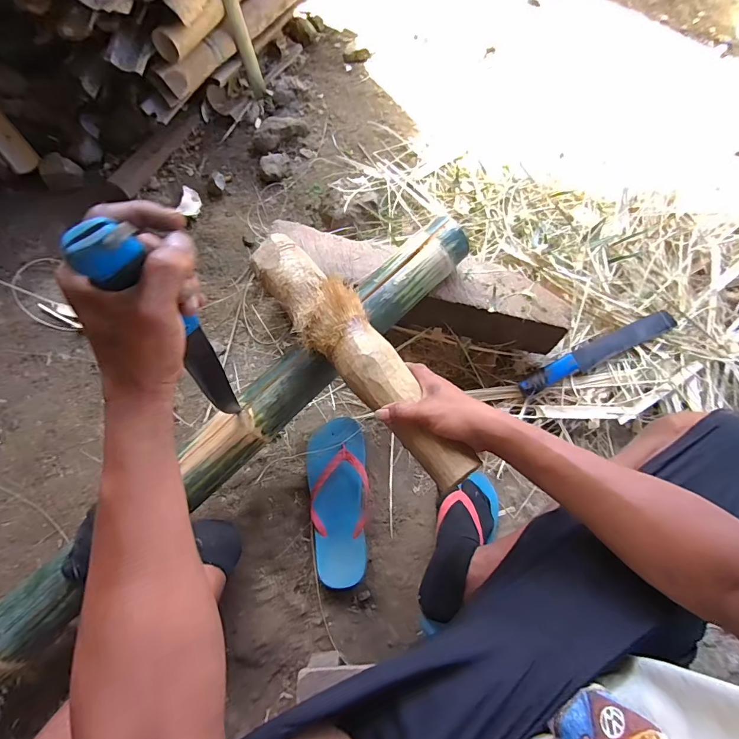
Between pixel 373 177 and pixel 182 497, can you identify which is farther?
pixel 373 177

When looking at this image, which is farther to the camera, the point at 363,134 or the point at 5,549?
the point at 363,134

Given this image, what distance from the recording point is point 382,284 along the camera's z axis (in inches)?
25.24

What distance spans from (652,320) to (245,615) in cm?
94.4

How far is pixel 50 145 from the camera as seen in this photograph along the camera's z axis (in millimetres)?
973

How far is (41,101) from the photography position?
0.964 m

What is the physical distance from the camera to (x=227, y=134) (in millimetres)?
1047

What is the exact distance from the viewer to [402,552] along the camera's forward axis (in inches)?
27.20

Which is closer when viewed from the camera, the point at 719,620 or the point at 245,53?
the point at 719,620

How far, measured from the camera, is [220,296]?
87.3cm

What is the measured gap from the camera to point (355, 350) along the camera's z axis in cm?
49.6

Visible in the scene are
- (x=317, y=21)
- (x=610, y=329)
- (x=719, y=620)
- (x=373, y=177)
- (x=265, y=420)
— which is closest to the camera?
(x=719, y=620)

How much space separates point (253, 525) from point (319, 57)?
4.317 ft

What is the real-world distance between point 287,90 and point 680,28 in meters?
1.410

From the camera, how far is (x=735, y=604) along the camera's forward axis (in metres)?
0.308

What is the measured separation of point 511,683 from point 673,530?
0.606ft

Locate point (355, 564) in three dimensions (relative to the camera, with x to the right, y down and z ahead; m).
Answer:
(-0.024, 0.323, 0.671)

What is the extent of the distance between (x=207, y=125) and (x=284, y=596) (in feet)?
3.671

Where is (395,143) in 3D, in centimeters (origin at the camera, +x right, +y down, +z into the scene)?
(6.9, -59.4, 106.5)

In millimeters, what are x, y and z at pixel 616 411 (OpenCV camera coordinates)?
(468, 80, 765)

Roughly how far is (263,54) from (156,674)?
4.518ft

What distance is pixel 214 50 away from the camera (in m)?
0.940

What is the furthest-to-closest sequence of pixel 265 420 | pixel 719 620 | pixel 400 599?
1. pixel 400 599
2. pixel 265 420
3. pixel 719 620
